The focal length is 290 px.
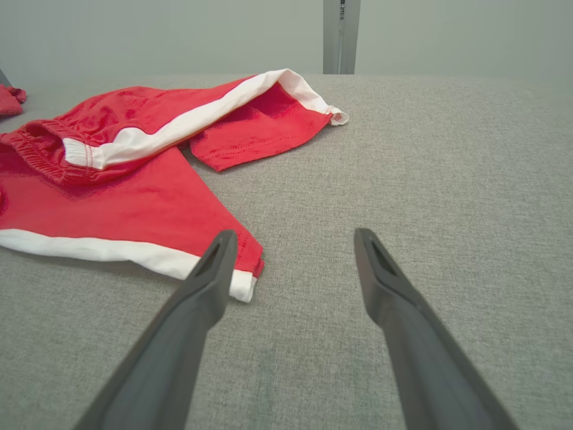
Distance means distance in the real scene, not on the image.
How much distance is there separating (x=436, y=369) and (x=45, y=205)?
0.972 ft

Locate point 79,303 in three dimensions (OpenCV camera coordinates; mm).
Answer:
(-136, 58, 190)

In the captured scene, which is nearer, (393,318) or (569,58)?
(393,318)

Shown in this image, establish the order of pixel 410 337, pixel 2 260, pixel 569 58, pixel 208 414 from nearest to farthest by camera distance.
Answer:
pixel 410 337
pixel 208 414
pixel 2 260
pixel 569 58

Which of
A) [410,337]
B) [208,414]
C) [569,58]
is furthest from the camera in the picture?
[569,58]

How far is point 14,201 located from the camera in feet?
0.81

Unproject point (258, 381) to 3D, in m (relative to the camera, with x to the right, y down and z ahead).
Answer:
(-0.015, 0.089, 0.156)

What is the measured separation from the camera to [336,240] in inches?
7.94

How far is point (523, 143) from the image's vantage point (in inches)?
10.32

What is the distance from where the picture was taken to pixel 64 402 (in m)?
0.16

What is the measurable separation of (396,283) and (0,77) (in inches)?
50.02

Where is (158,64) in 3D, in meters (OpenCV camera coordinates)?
(-0.337, -0.397, 0.764)

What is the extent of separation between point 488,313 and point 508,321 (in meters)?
0.01

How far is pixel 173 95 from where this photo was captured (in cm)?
29.0

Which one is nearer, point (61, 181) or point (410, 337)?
point (410, 337)

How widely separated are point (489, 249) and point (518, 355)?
65 millimetres

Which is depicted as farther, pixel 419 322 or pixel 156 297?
pixel 156 297

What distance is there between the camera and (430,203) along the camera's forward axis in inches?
8.56

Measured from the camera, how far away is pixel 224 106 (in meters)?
0.27

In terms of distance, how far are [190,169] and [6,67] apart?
1.05 metres

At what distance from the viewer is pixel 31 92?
451 mm

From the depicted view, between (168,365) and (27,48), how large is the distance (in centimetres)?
112.0

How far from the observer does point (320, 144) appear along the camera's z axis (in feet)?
0.90
